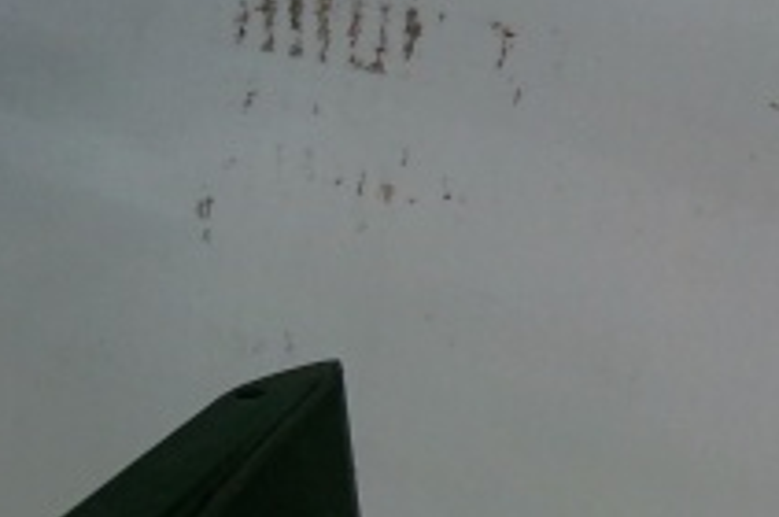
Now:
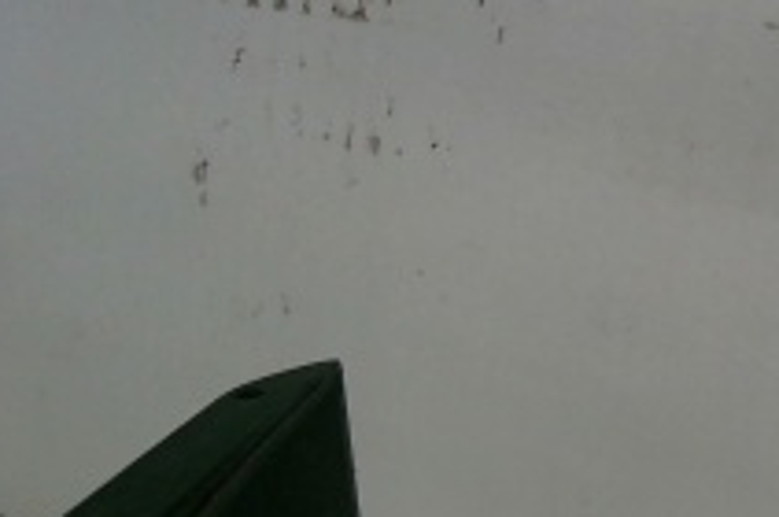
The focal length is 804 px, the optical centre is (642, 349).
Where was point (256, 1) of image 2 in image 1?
[270, 47]
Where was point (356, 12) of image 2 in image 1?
[373, 65]
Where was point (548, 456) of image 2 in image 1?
[549, 495]
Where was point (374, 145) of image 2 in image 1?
[387, 193]
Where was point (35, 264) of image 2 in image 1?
[19, 290]
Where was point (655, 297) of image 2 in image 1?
[659, 349]
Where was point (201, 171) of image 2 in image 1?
[205, 208]
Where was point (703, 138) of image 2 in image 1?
[709, 205]
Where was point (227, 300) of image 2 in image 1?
[227, 336]
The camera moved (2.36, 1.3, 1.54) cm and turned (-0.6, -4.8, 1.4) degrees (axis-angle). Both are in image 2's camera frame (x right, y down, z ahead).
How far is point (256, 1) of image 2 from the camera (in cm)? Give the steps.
In image 1: (270, 47)
Lens distortion: small
Without the rotation = (270, 47) rotated by (0.6, 4.8, -1.4) degrees = (341, 56)
Disparity in x = 341 - 256 = 85 px
Pixels from centre = 341 - 642 = -301 px
Depth = (focal length · move right - pixels from centre · move ahead) / disparity = (804 · 2.36 - (-301) · 1.54) / 85 = (1897.44 - (-463.54)) / 85 = 2360.98 / 85 = 27.8 cm
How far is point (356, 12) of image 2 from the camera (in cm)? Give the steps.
In image 1: (373, 65)
Lens distortion: small
Without the rotation = (373, 65) rotated by (0.6, 4.8, -1.4) degrees = (438, 68)
Disparity in x = 438 - 356 = 82 px
Pixels from centre = 438 - 642 = -204 px
Depth = (focal length · move right - pixels from centre · move ahead) / disparity = (804 · 2.36 - (-204) · 1.54) / 82 = (1897.44 - (-314.16)) / 82 = 2211.6 / 82 = 27.0 cm
